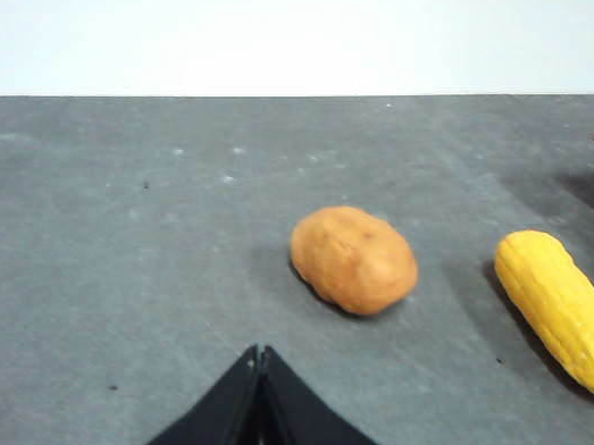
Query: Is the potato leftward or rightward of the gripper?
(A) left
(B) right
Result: (B)
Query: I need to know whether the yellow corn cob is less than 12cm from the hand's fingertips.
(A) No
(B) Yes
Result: (A)
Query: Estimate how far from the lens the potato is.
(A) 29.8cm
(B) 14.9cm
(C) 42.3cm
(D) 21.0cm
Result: (A)
